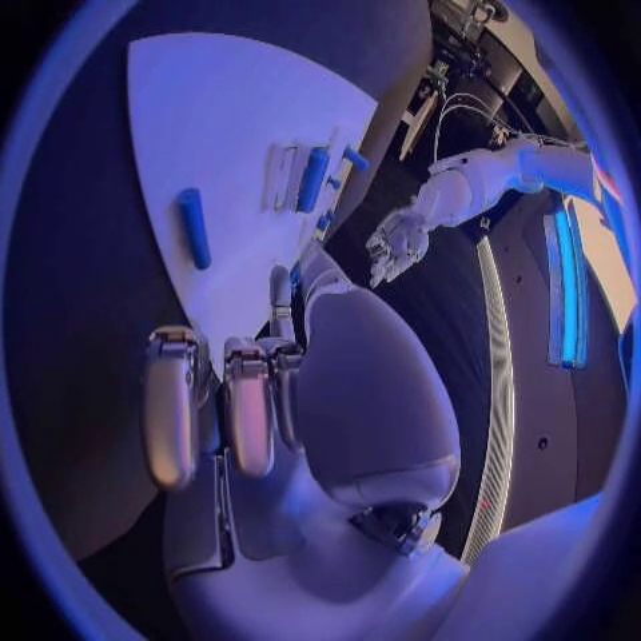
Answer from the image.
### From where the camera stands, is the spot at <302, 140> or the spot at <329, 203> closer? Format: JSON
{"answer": "spot at <302, 140>"}

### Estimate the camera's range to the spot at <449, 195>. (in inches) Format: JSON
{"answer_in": 9.2}

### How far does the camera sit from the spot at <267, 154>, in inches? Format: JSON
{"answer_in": 5.1}

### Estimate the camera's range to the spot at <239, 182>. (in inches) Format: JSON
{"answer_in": 4.9}

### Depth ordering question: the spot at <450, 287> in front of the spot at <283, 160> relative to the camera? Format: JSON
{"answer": false}

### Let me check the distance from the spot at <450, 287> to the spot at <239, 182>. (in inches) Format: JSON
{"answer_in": 54.0}

